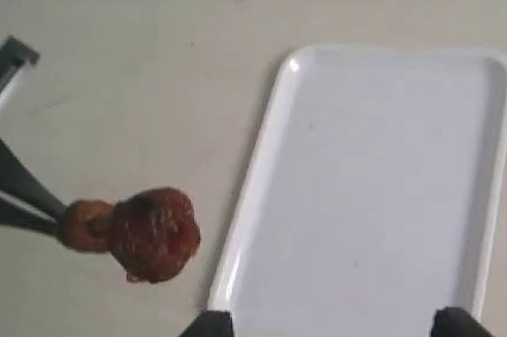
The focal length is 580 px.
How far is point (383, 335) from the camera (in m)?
0.40
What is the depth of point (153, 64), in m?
0.56
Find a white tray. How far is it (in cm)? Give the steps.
Pixel: (361, 227)
Opposite edges: (249, 168), (493, 230)
Size in pixels = √((493 − 249)² + (230 − 168)²) = 252 px
Real size ≈ 19.7 cm
Distance from the camera = focal length × real size ÷ size in pixels = 580 × 19.7 ÷ 252 = 45.3 cm
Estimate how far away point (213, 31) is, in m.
0.56
